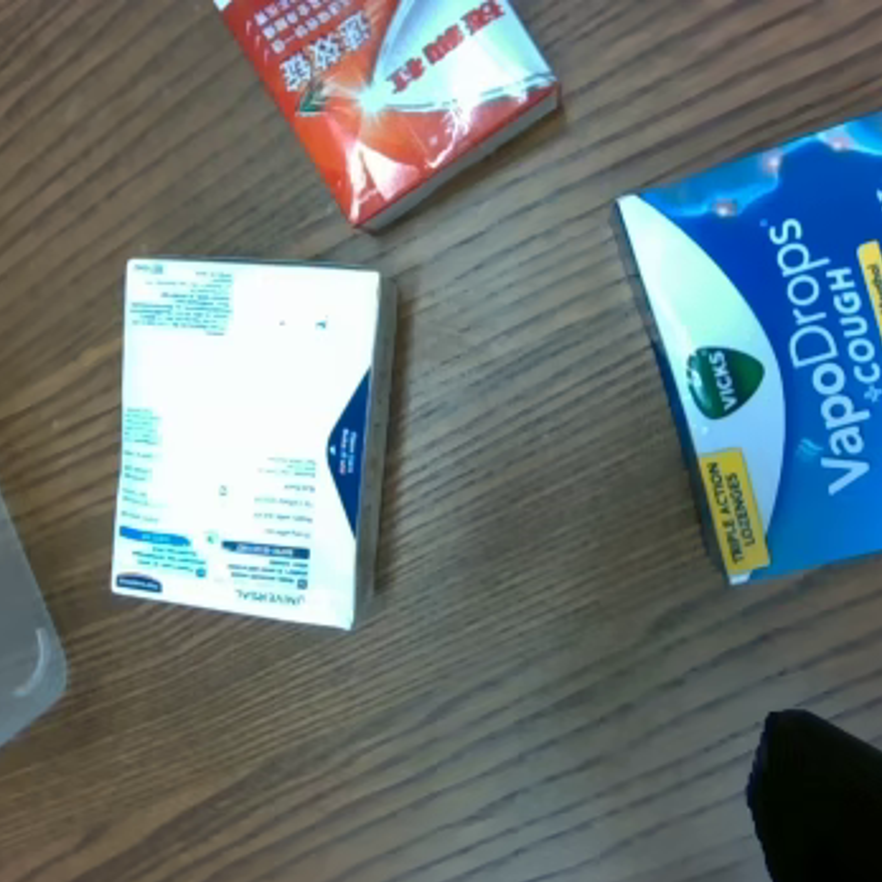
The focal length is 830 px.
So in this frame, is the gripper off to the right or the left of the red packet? Left
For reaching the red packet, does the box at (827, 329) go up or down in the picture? Up
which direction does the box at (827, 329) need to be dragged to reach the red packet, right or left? Left
